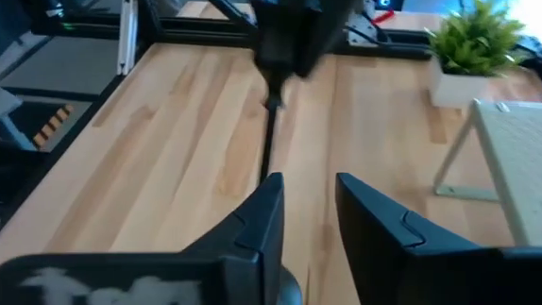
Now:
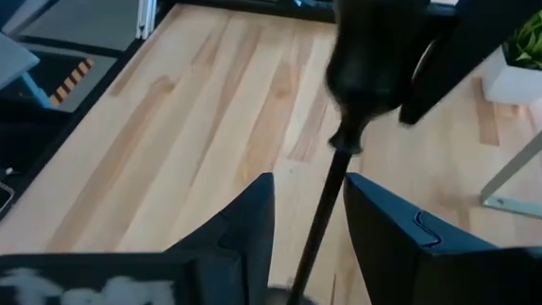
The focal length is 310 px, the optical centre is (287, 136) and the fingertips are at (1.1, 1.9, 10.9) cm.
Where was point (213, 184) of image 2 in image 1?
[194, 196]
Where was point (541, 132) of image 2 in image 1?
[465, 123]
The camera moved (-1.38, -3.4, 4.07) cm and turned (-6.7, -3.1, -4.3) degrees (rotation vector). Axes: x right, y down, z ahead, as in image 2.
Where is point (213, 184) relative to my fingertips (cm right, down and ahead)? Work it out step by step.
Match in image 1: (194, 196)
Lens distortion: small
Corrected for the turn = (194, 196) rotated by (6.7, 3.1, 4.3) degrees = (210, 152)
Disparity in y = 152 - 184 = -32 px
Pixels from centre = 152 - 136 = 16 px
Depth = (focal length * move down - pixels from centre * move ahead) / disparity = (310 * (-3.4) - 16 * 4.07) / (-32) = (-1054 - 65.12) / (-32) = -1119.12 / (-32) = 35.0 cm
Right of the camera = (x - centre x) * depth / focal length = (213 - 287) * 35.0 / 310 = -8.4 cm
Down from the camera = (y - centre y) * depth / focal length = (184 - 136) * 35.0 / 310 = 5.4 cm
From the fingertips = (right, down, depth) - fingertips = (-8.4, 5.4, 35.0) - (1.1, 1.9, 10.9) = (-9.5, 3.5, 24.1) cm
Is that point where the fingertips would close? no
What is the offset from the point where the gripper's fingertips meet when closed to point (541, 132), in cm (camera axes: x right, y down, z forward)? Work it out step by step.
Match in image 1: (465, 123)
Lens distortion: small
Corrected for the turn = (465, 123) rotated by (6.7, 3.1, 4.3) degrees = (492, 100)
Disparity in x = 492 - 541 = -49 px
Pixels from centre = 492 - 287 = 205 px
Depth = (focal length * move right - pixels from centre * move ahead) / disparity = (310 * (-1.38) - 205 * 4.07) / (-49) = (-427.8 - 834.35) / (-49) = -1262.15 / (-49) = 25.8 cm
Right of the camera ~ 21.6 cm
Down from the camera ~ -0.3 cm
From the fingertips = (right, down, depth) - fingertips = (21.6, -0.3, 25.8) - (1.1, 1.9, 10.9) = (20.5, -2.2, 14.9) cm
Is that point where the fingertips would close? no
